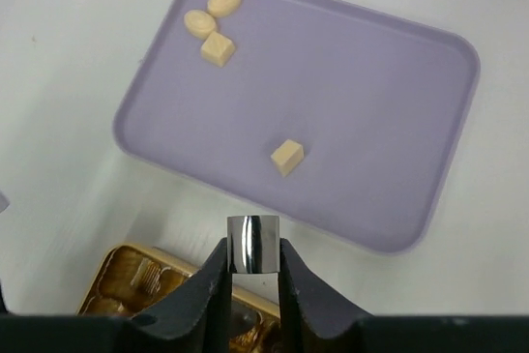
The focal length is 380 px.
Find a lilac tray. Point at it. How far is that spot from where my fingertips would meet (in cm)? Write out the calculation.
Where the fingertips would meet: at (254, 246), depth ≈ 14.9 cm
Lilac tray: at (367, 86), depth ≈ 36.0 cm
Forward = object depth - fingertip depth = 36.0 - 14.9 = 21.1 cm
Right of the fingertips ≈ 10.6 cm
Down from the fingertips ≈ -12.3 cm
Total distance = √(forward² + right² + down²) = √(21.1² + 10.6² + (-12.3)²) = 26.6 cm
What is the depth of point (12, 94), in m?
0.402
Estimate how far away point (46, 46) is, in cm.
41.0
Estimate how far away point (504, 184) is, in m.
0.330
